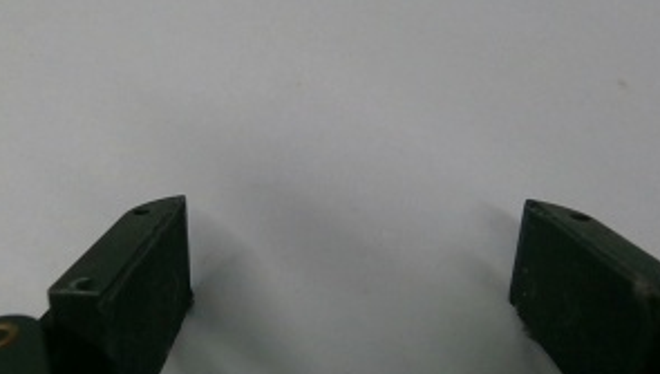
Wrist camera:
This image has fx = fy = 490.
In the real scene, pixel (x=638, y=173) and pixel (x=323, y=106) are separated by eight centimetres, point to point.
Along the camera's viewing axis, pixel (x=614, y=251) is seven centimetres out.
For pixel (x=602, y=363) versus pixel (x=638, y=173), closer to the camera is pixel (x=602, y=363).
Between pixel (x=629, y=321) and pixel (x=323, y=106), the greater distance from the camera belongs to pixel (x=323, y=106).
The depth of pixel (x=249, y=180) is twelve centimetres.
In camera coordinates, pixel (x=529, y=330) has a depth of ten centimetres.
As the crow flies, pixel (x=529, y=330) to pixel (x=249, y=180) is seven centimetres.
